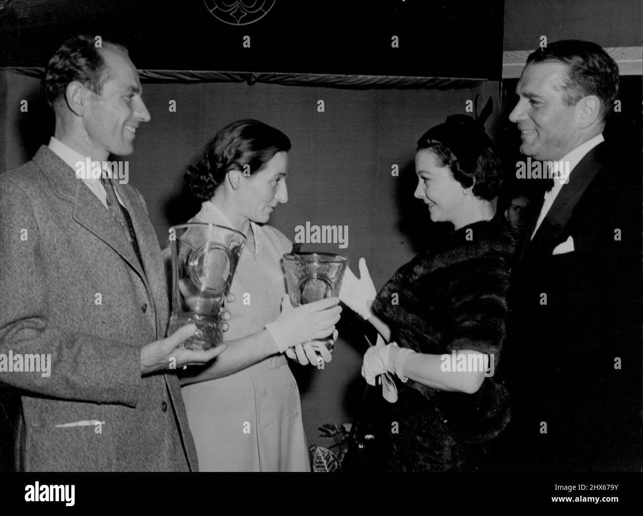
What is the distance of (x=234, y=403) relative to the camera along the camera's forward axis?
158cm

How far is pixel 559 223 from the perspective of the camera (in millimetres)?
1634

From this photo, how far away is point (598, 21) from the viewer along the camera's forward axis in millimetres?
1768

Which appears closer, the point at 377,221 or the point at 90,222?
the point at 90,222

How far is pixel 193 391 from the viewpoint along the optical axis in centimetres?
159

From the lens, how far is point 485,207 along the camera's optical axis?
159cm

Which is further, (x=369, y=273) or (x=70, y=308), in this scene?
(x=369, y=273)

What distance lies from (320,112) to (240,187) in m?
0.43

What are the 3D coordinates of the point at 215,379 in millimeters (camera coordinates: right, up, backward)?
(-286, -326, -1586)

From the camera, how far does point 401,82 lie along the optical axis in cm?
187

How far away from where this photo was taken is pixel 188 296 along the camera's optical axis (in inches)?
54.5

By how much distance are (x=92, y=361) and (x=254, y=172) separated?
66 cm

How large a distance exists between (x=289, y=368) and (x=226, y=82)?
2.92ft

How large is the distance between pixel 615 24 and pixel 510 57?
0.32 meters

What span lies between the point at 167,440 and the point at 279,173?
30.6 inches

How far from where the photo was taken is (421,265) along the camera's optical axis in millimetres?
1605

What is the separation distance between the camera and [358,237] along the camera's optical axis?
1.86 meters

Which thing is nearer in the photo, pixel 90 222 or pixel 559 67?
pixel 90 222

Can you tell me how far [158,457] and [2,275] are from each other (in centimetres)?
56

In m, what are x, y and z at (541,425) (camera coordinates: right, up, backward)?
(0.61, -0.47, -1.65)

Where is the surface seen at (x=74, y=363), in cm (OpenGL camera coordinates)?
(-55, -23, -131)
